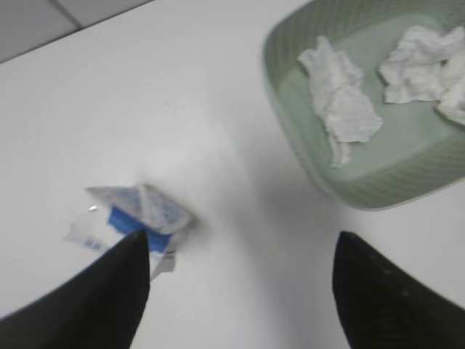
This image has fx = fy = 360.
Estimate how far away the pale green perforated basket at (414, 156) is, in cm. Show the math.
Actual span ≈ 14.4 cm
Edge pixels: (273, 104), (434, 104)
Apparent span = 434 - 273 = 161 px
Depth = focal length · actual span / apparent span = 360 · 14.4 / 161 = 32.2 cm
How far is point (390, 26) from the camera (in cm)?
33.5
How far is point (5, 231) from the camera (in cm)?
30.8
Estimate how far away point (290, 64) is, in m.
0.312
